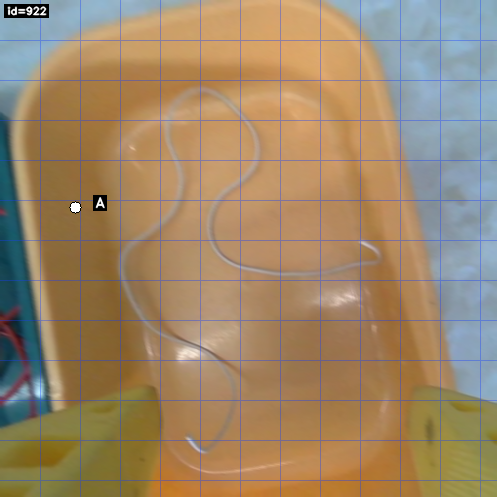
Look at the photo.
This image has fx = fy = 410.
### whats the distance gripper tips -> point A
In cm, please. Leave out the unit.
16.4

